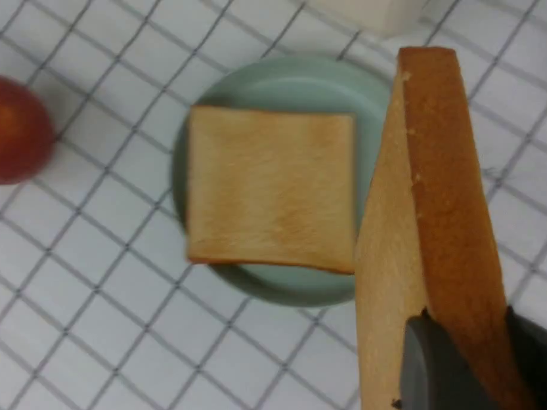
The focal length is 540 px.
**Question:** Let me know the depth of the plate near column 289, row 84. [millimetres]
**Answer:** 408 mm.

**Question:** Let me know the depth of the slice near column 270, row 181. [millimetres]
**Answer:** 371 mm.

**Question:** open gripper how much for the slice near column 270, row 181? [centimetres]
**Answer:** 11.4 cm wide.

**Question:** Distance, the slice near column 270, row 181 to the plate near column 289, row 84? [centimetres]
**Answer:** I get 8.5 cm.

